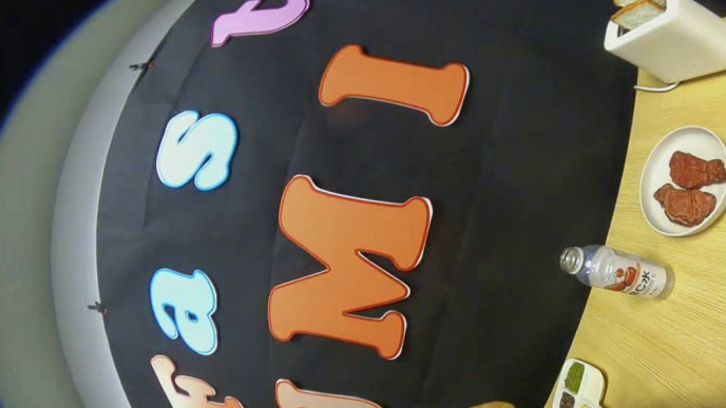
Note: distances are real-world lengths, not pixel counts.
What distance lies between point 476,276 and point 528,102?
1.416 feet

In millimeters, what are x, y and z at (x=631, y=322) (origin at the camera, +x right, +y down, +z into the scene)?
(455, 215, 406)

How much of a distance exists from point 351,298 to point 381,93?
472mm

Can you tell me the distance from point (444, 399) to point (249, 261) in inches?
22.42

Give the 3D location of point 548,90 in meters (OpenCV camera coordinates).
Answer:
(0.363, -0.301, 0.611)

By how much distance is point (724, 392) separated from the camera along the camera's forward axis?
15.1cm

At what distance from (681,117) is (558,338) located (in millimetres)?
614

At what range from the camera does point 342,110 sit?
2.184 feet

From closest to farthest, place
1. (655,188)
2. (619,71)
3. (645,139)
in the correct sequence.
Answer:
1. (655,188)
2. (645,139)
3. (619,71)

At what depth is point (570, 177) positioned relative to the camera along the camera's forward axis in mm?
605

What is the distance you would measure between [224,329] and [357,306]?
343mm

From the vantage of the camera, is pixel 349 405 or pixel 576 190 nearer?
pixel 576 190

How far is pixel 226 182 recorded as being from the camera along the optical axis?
697 mm

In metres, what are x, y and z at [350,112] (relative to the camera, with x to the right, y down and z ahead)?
(-0.035, -0.210, 0.664)

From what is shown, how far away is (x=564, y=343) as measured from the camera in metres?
0.60

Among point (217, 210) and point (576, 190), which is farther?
point (217, 210)

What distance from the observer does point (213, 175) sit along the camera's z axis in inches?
27.66

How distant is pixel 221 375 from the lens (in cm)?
71.2

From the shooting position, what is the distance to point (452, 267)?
63.7cm

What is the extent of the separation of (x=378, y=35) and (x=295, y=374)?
2.854 feet

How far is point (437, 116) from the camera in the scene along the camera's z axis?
0.64 m

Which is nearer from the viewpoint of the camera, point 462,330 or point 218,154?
point 462,330

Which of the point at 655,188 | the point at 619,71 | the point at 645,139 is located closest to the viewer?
the point at 655,188
